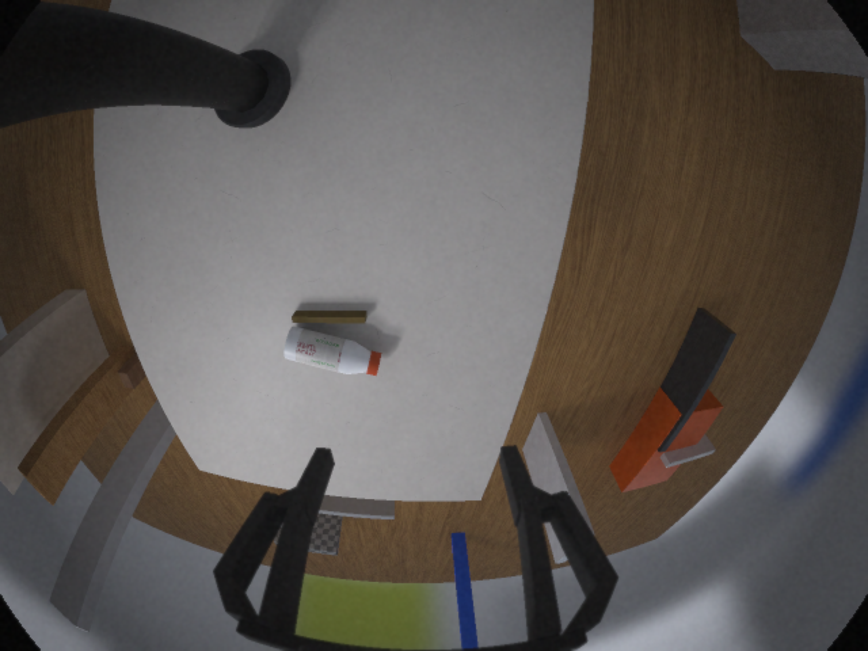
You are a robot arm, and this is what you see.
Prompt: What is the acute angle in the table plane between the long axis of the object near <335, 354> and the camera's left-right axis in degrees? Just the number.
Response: 18

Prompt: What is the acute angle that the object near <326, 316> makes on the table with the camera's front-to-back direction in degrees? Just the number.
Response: 83

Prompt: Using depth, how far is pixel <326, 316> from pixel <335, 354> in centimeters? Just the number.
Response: 5

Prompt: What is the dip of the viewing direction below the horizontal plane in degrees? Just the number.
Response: 60

